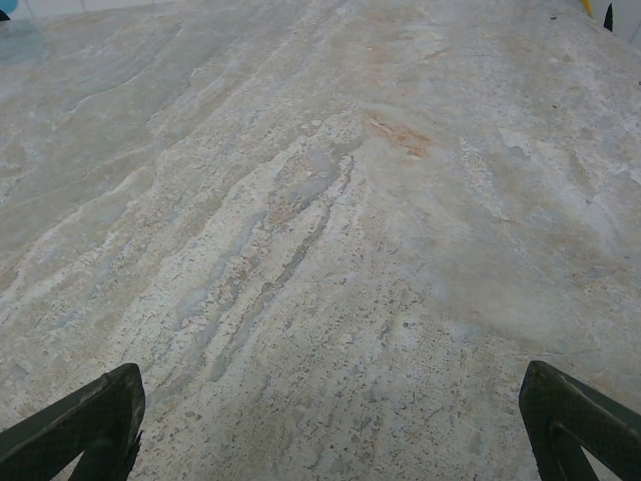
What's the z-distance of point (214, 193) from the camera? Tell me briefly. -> The depth is 20.0cm.
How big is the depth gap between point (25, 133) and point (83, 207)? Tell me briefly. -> About 5.6cm.
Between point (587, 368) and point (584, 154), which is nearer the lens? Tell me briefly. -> Point (587, 368) is nearer.
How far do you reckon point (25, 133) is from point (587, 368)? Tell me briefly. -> 33.2cm or so.
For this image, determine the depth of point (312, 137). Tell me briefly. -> Looks like 22.6cm.
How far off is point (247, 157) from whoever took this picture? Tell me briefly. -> Estimated at 21.8cm.
